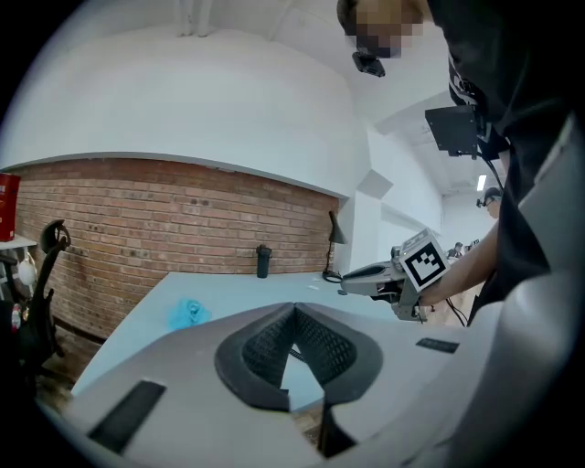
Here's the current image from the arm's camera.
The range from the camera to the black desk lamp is 950 mm.
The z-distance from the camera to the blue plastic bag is 326 mm.
